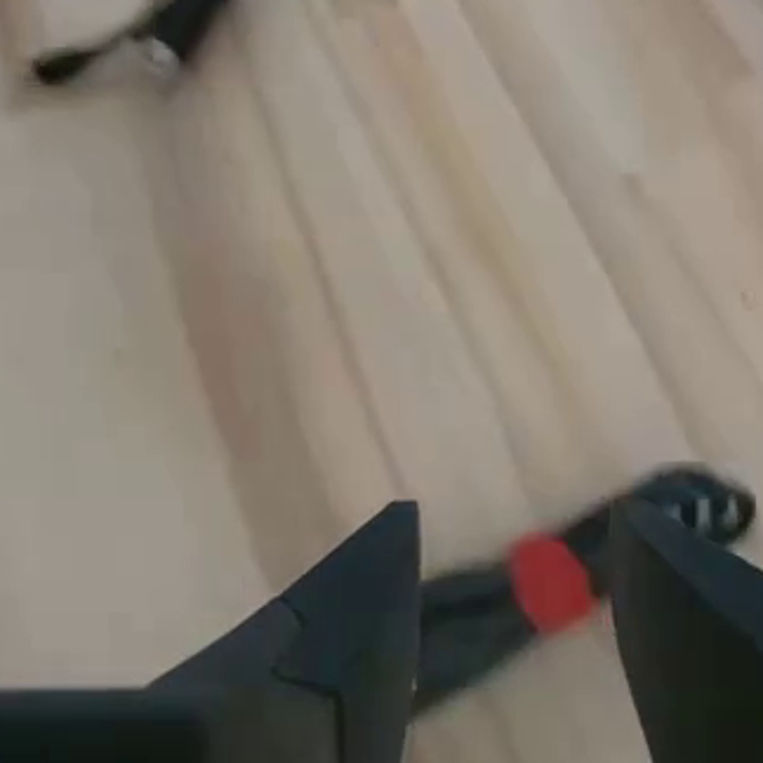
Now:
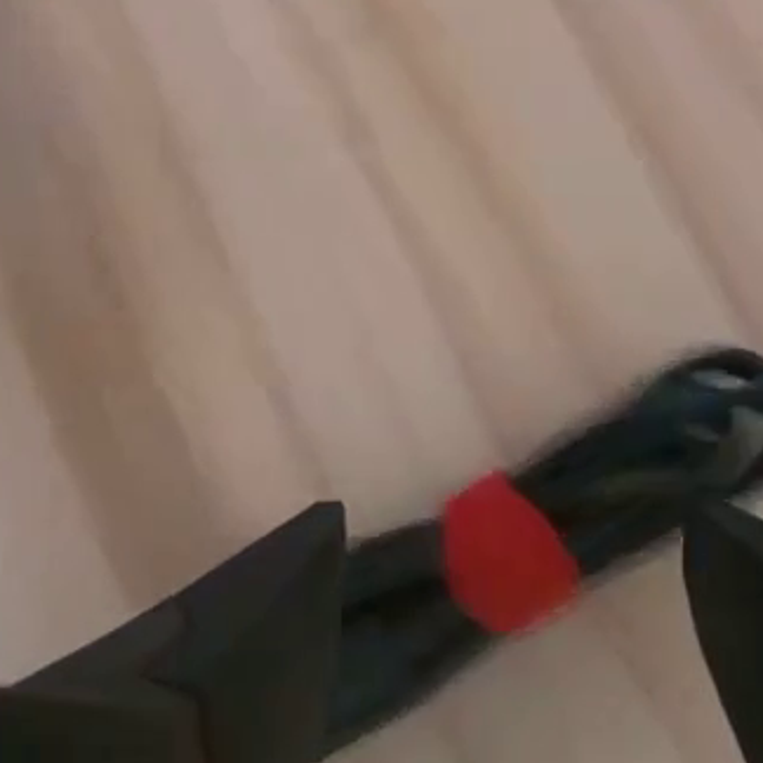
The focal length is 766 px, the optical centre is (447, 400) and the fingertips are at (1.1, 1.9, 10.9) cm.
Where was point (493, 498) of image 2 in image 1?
[544, 547]
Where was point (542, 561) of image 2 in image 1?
[572, 579]
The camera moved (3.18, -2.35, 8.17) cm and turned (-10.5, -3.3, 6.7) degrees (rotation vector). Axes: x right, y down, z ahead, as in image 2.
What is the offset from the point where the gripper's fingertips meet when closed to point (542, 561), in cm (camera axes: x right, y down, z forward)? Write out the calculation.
Same point in image 1: (572, 579)
Lens distortion: small
Without the rotation = (572, 579) rotated by (10.5, 3.3, -6.7) degrees = (626, 419)
Shift in y = 419 - 561 = -142 px
Pixels from centre = 419 - 400 = 19 px
Depth = (focal length * move down - pixels from centre * move ahead) / shift = (766 * (-2.35) - 19 * 8.17) / (-142) = (-1800.1 - 155.23) / (-142) = -1955.33 / (-142) = 13.8 cm
Right of the camera = (x - centre x) * depth / focal length = (542 - 447) * 13.8 / 766 = 1.7 cm
Down from the camera = (y - centre y) * depth / focal length = (561 - 400) * 13.8 / 766 = 2.9 cm
Offset = (right, down, depth) - fingertips = (1.7, 2.9, 13.8) - (1.1, 1.9, 10.9) = (0.6, 1.0, 2.9) cm
If I closed now, would that point be between the fingertips? no
